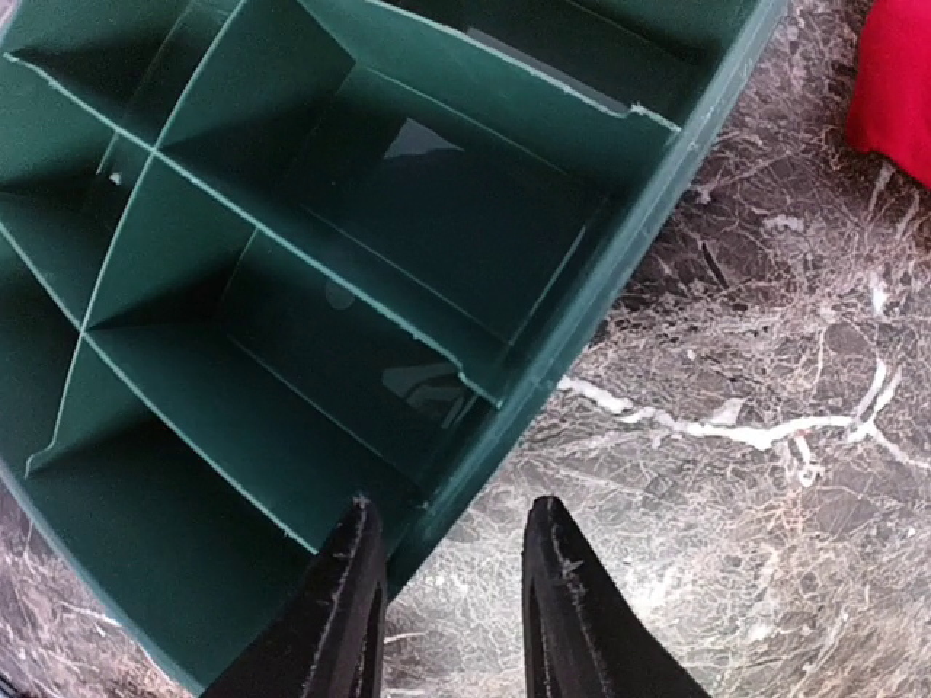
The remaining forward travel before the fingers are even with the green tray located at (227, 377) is 74 millimetres.
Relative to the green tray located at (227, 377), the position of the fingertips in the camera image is lower.
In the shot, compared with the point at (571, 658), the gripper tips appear higher.
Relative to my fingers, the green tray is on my left.
